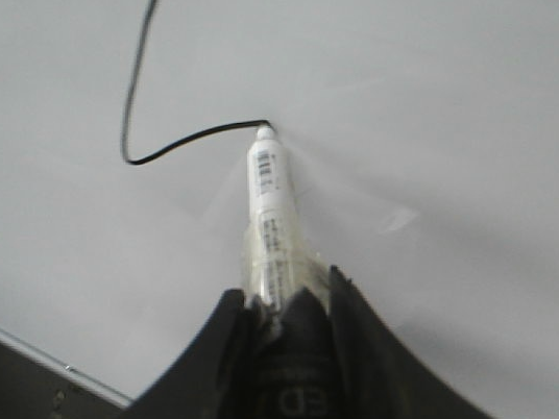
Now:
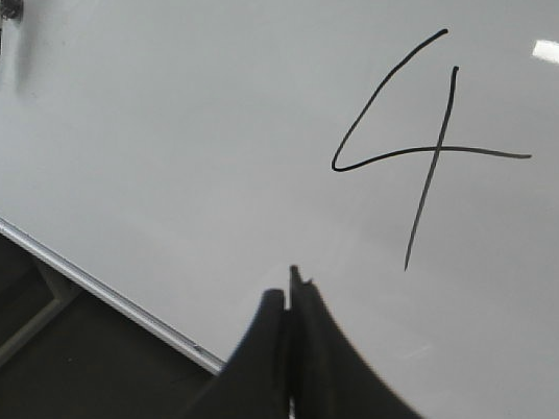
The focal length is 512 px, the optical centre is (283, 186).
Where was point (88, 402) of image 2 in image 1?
hidden
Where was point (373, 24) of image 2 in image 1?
out of view
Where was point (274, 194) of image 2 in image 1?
[72, 199]
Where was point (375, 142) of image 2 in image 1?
[166, 120]
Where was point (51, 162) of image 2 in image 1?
out of view
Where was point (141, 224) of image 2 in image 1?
out of view
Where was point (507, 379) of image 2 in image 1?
hidden
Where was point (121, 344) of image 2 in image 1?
hidden
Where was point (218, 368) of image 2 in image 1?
[100, 390]
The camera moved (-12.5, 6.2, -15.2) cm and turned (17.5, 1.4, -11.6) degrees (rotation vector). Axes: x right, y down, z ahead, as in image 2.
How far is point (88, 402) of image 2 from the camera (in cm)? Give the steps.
In image 1: hidden, so can't triangulate
Depth ≈ 115.7 cm
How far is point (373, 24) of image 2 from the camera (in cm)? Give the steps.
In image 1: out of view, so can't triangulate
Depth ≈ 36.4 cm
